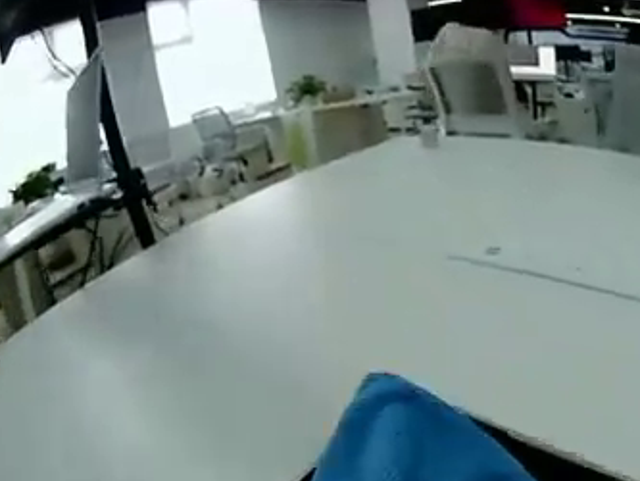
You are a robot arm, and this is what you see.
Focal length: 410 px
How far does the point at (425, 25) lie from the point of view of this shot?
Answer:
3.393 metres.
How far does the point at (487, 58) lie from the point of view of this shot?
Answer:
1.609 metres.
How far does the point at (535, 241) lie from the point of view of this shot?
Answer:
0.359 metres.
